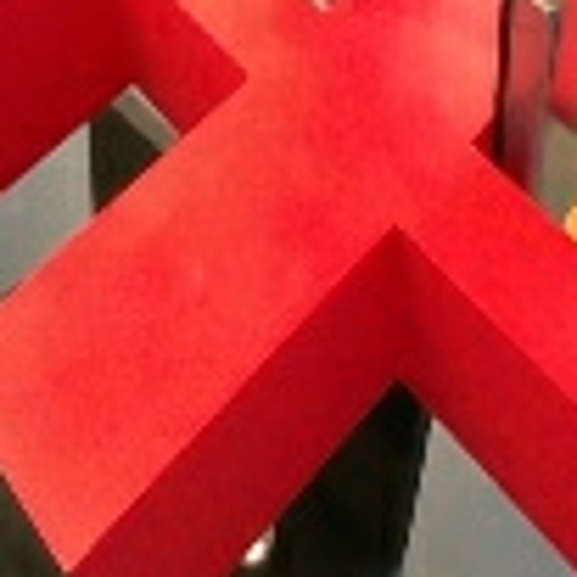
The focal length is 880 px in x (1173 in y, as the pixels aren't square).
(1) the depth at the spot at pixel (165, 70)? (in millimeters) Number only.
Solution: 161
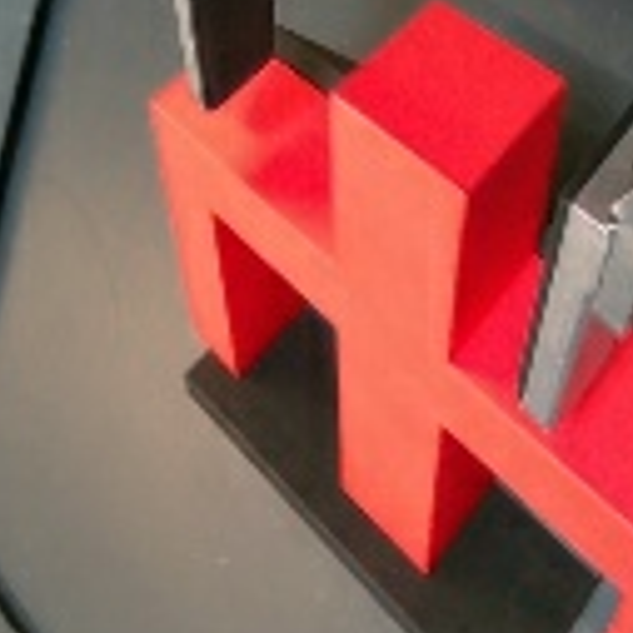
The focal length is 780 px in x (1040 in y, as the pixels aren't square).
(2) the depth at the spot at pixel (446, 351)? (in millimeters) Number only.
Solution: 148
